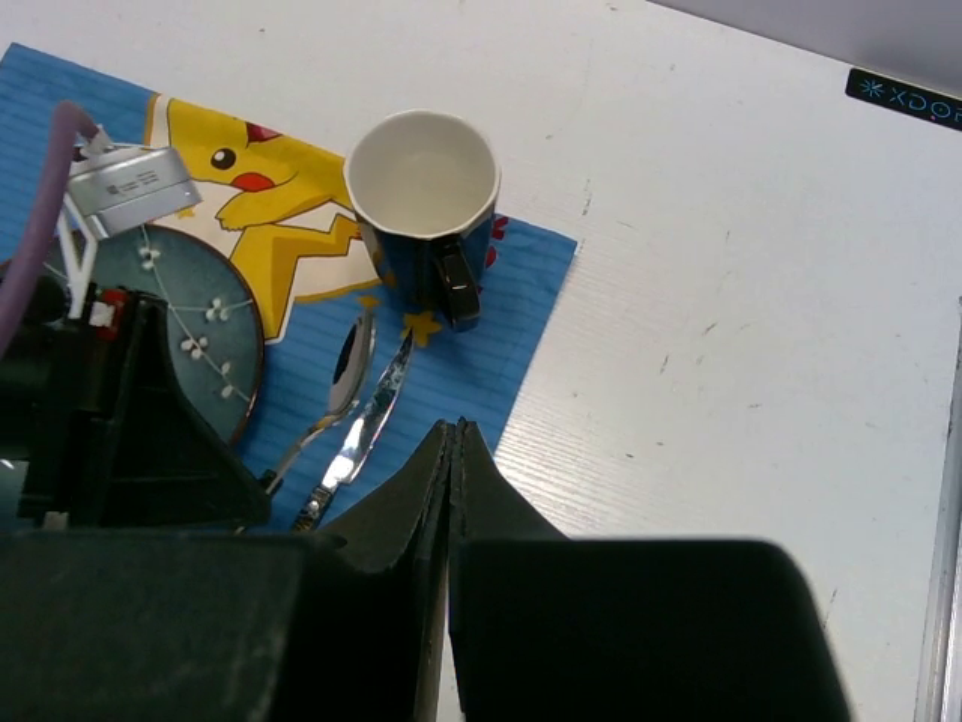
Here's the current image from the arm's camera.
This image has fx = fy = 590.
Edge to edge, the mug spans 0.07 metres.
